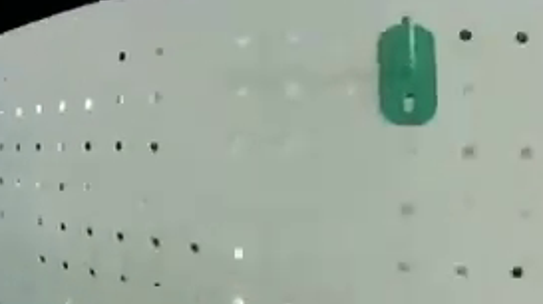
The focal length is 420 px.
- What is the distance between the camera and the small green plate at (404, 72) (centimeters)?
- approximately 17.5 centimeters
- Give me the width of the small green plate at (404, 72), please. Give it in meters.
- approximately 0.025 meters
